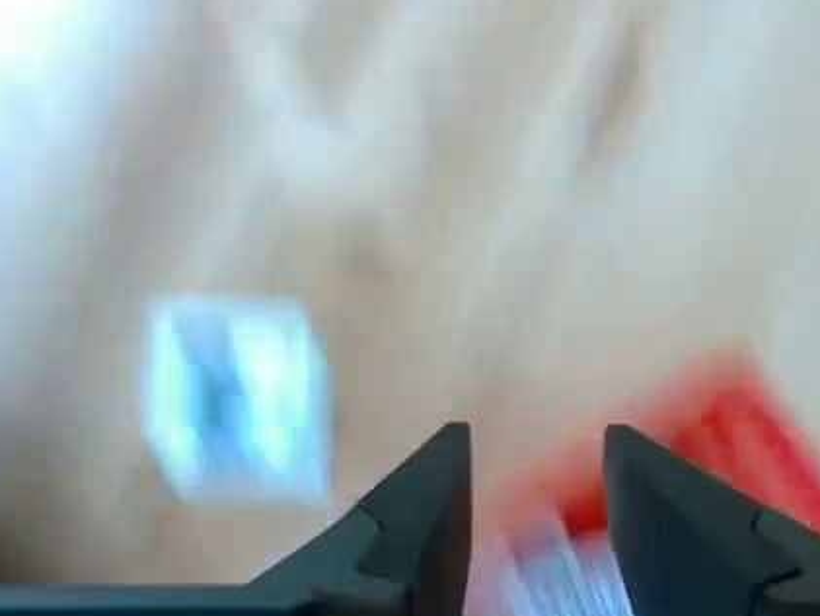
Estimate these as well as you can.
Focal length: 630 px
Query: Can the hand, opened 26 mm, get around the small white packet seen at (234, 383)? (Y/N)
Result: N
Query: Tell me the distance between the camera and the small white packet seen at (234, 383).
Result: Around 215 mm.
